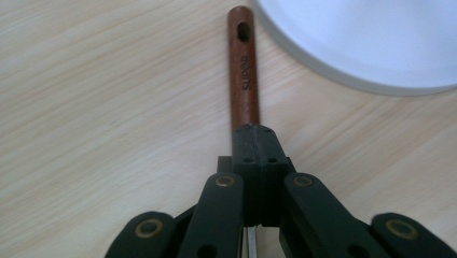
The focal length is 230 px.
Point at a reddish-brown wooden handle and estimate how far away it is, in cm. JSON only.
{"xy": [244, 69], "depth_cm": 14.4}
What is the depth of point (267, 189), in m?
0.081
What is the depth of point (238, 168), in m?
0.081
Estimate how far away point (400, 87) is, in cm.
14.3
